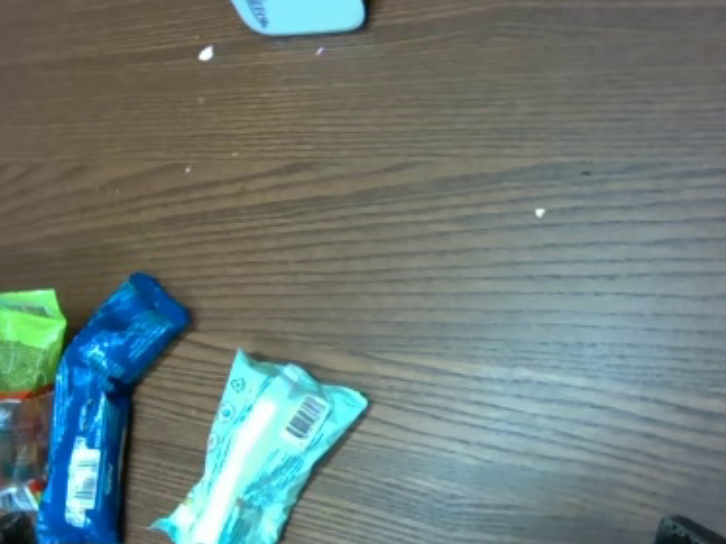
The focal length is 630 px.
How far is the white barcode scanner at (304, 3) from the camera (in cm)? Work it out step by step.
Actual span ≈ 8.7 cm
Endpoints: (235, 3), (364, 3)
Span in the image = 364 - 235 = 129 px
Depth = focal length · actual span / span in the image = 630 · 8.7 / 129 = 42.5 cm
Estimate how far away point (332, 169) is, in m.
0.406
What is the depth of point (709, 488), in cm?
30.4
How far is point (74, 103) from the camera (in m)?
0.494
